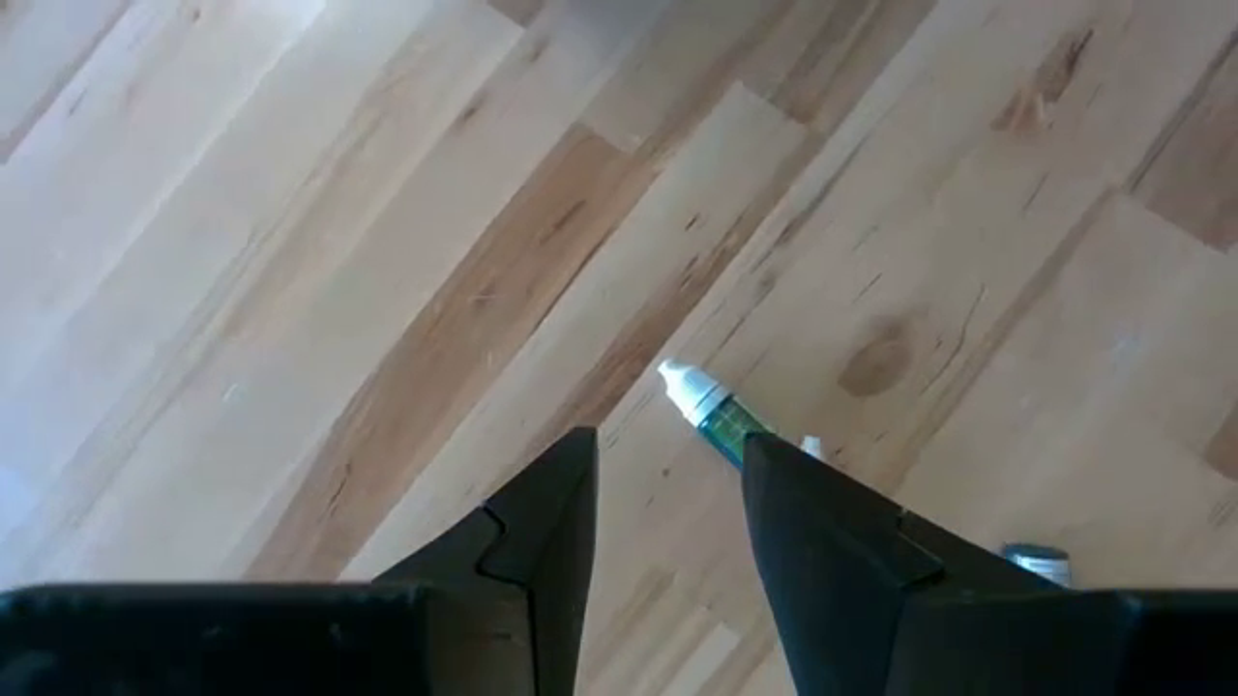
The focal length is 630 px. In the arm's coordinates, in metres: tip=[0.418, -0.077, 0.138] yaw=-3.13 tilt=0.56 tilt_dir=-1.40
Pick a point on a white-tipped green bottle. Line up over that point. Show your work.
White-tipped green bottle: at (714, 410)
Spot straight below the gripper: (684, 472)
Gap right in the picture ≈ 0.011 m
Gap up in the picture ≈ 0.022 m
Picture right, in the arm's axes = (cos(yaw), sin(yaw)) = (cos(-3.13), sin(-3.13)) = (-1.000, -0.012)
Picture up, in the arm's axes = (-sin(yaw), cos(yaw)) = (0.012, -1.000)
Move = gap right × picture right + gap up × picture up = 0.011 × (-1.000, -0.012) + 0.022 × (0.012, -1.000) = (-0.011, -0.022) m
Goal = tip + move = (0.418, -0.077) + (-0.011, -0.022) = (0.407, -0.099) m
Length of the move = √((-0.011)² + (-0.022)²) = 0.025 m
Lined up before the move (within 0.02 m)? 0.025 ≥ 0.02, so no
